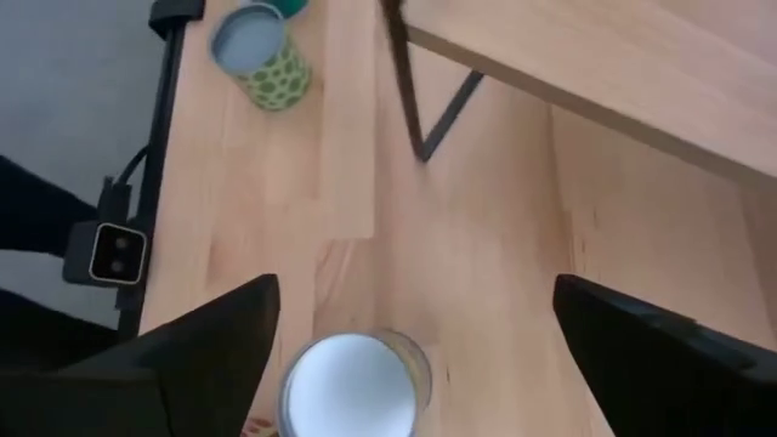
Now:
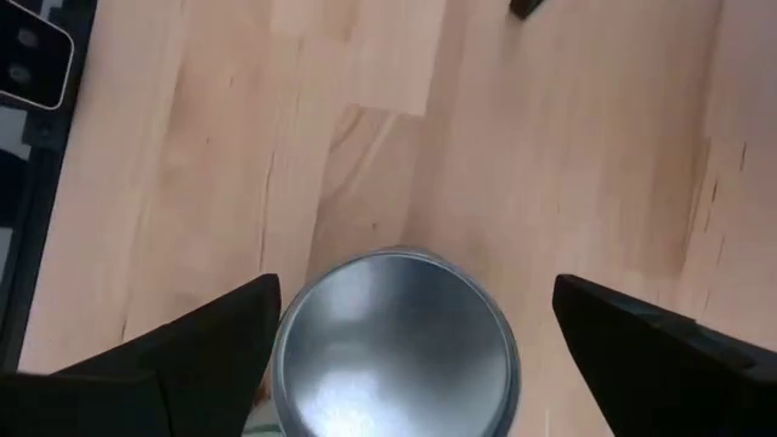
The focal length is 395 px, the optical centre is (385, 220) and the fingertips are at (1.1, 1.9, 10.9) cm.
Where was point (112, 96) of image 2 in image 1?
[170, 265]
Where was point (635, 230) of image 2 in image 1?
[535, 284]
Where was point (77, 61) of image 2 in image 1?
[147, 249]
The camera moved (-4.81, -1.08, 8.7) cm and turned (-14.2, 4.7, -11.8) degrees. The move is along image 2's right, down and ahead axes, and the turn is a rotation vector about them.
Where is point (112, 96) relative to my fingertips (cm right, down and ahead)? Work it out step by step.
Match in image 1: (170, 265)
Lens distortion: small, but the shift is too small to rely on once the turn is undone
Depth by eye ≈ 22.1 cm
Right of the camera ≈ -15.5 cm
Down from the camera ≈ -7.1 cm
Offset = (right, down, depth) − fingertips = (-15.5, -7.1, 22.1) − (1.1, 1.9, 10.9) = (-16.6, -9.0, 11.2) cm
Between the fingers? no
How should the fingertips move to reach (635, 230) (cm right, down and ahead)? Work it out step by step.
Match in image 1: (535, 284)
Lens distortion: small
Without the rotation = (535, 284) rotated by (14.2, -4.7, 11.8) degrees = (491, 211)
Disparity in x = 491 − 635 = -144 px
Pixels from centre = 491 − 385 = 106 px
Depth = (focal length × move right − pixels from centre × move ahead) ÷ disparity = (395 × (-4.81) − 106 × 8.7) ÷ (-144) = (-1899.95 − 922.2) ÷ (-144) = -2822.15 ÷ (-144) = 19.6 cm
Right of the camera ≈ 12.6 cm
Down from the camera ≈ 0.5 cm
Offset = (right, down, depth) − fingertips = (12.6, 0.5, 19.6) − (1.1, 1.9, 10.9) = (11.5, -1.4, 8.7) cm
Between the fingers? no
